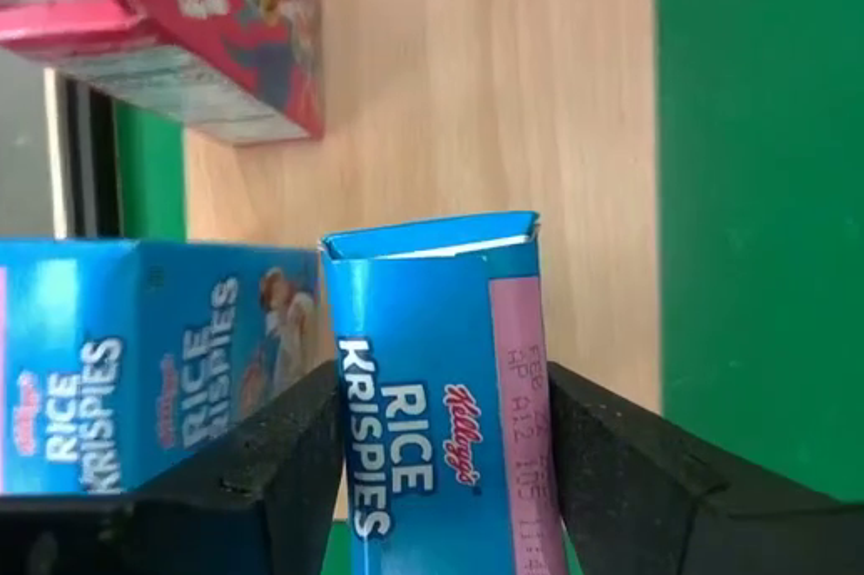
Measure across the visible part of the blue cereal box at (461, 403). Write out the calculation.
Physical size ≈ 3.4 cm
Edges: (345, 413), (547, 397)
Size in the image = sqrt((547 - 345)^2 + (413 - 397)^2) = 203 px
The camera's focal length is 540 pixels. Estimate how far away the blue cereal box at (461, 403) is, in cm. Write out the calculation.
Depth = focal length * physical size / size in the image = 540 * 3.4 / 203 = 9.0 cm
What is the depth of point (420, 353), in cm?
8.7
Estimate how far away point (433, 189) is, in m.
0.221
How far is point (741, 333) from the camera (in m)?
0.244
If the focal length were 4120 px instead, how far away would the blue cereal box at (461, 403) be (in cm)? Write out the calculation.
Depth = focal length * physical size / size in the image = 4120 * 3.4 / 203 = 69.0 cm
